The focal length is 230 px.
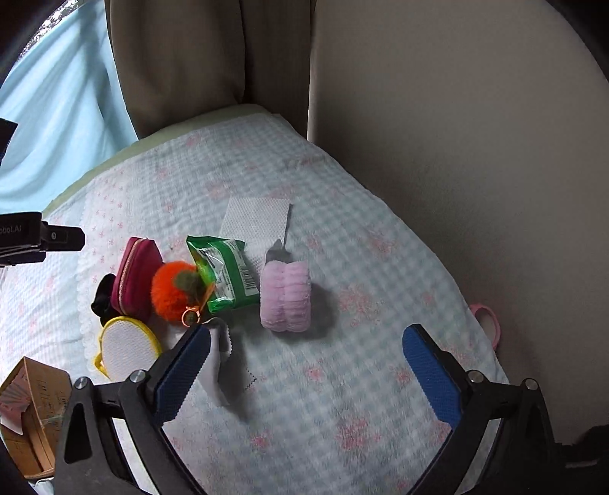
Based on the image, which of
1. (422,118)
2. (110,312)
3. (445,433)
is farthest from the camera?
(422,118)

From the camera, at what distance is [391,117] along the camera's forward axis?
0.42 meters

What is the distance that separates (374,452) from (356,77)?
71.3 cm

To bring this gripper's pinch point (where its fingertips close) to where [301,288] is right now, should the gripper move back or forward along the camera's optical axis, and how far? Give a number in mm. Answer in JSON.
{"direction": "forward", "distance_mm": 100}

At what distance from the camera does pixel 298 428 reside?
0.19 m

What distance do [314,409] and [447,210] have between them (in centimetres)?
42.7

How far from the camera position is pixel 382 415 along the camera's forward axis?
19.9cm

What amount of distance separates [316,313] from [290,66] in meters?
0.73

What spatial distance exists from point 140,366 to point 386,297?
31.0 centimetres

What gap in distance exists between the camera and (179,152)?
1.374 feet

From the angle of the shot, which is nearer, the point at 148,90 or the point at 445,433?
the point at 445,433

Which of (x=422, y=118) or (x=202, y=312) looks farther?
(x=422, y=118)

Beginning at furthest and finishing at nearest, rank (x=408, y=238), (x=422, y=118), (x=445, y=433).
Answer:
(x=422, y=118) → (x=408, y=238) → (x=445, y=433)

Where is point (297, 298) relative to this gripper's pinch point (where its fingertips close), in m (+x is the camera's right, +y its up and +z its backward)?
(-0.009, -0.001, -0.096)

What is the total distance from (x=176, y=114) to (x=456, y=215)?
0.76 metres

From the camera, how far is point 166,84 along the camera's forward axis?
0.42 metres

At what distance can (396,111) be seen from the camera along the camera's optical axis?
15.86 inches

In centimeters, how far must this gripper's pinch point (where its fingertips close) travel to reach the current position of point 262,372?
13.5

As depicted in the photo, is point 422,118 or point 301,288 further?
point 422,118

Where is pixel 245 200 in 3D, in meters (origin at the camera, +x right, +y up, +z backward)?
(-0.092, 0.091, -0.345)

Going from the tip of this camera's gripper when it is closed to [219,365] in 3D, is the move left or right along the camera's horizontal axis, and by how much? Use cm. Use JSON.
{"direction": "left", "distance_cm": 8.7}

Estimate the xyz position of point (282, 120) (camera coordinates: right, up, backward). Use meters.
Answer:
(-0.055, 0.339, -0.498)

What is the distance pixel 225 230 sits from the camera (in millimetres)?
316

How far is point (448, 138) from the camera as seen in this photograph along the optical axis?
32.4 cm

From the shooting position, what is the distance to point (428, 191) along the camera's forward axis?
0.43m

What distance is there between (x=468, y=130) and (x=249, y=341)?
460 mm

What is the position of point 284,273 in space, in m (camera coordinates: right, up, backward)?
(-0.021, -0.015, -0.239)
